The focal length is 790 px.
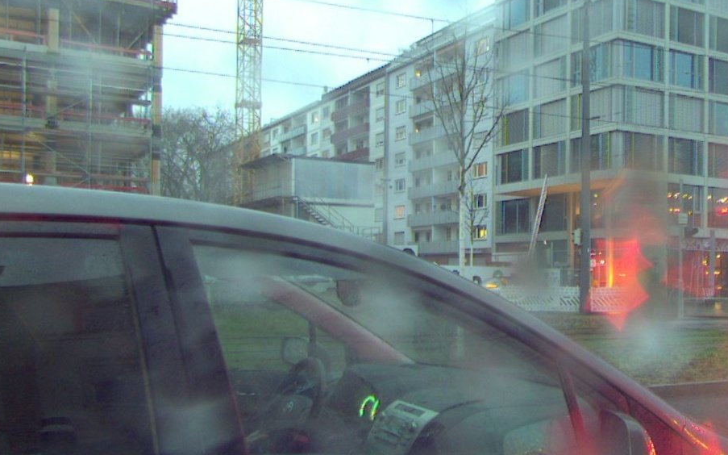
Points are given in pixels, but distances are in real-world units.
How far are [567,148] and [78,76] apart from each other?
33.9 m

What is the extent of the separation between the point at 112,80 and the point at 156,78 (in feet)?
13.6

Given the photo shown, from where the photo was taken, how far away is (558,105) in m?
60.1

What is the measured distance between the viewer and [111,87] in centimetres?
4970

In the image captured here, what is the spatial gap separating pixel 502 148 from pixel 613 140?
42.7ft

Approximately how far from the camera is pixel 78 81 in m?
42.6

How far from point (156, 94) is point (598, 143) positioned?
30.2 meters

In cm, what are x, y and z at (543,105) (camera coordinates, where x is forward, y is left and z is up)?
(6141, -1399, 909)

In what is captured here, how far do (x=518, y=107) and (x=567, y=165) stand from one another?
25.4 ft

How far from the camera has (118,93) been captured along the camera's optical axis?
4269 centimetres

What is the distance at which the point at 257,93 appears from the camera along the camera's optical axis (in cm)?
6717

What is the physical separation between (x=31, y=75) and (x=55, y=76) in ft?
19.0

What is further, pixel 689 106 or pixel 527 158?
pixel 527 158

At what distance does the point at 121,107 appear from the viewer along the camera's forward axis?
5252 centimetres

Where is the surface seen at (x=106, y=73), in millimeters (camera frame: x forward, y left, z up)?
(45978, 14478, 8288)

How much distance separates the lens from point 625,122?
2171 inches

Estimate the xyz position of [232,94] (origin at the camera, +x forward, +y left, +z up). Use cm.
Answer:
(6764, 1092, 1059)

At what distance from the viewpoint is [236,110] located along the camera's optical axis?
6757 centimetres

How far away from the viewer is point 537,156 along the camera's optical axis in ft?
204
